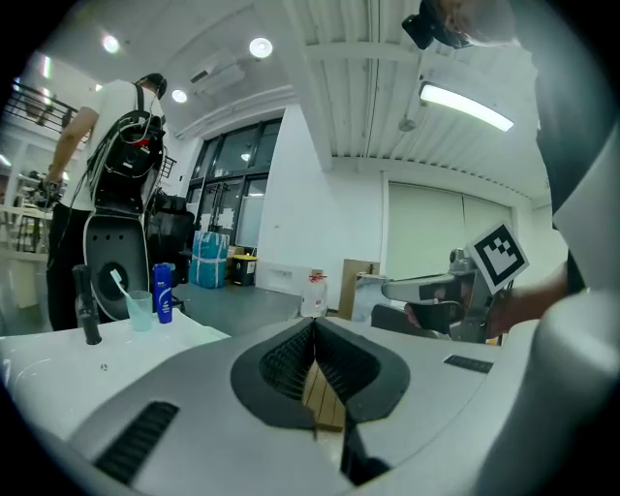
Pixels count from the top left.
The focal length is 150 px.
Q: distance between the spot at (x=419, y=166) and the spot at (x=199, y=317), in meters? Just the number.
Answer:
3.88
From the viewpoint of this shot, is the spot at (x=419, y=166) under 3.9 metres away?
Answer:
Yes.
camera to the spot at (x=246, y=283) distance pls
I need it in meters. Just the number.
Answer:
2.42
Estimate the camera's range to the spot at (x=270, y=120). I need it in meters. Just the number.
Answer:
3.22
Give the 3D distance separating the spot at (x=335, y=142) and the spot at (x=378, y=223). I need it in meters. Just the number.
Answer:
1.51
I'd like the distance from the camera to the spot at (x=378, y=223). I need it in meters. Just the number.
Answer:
2.30
